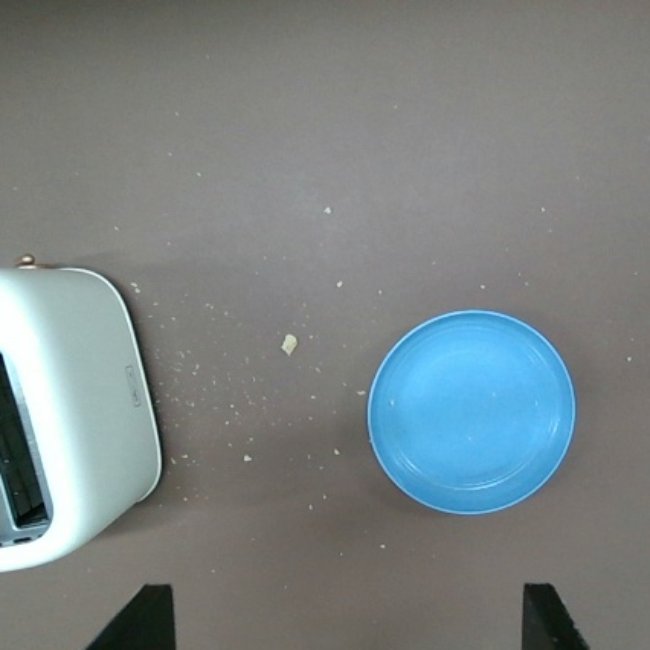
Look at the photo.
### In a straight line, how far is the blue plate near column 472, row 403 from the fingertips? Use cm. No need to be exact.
43 cm

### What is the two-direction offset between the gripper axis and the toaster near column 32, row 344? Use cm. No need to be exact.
left by 24 cm, up by 6 cm

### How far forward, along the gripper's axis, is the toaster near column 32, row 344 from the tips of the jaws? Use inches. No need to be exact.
10 in

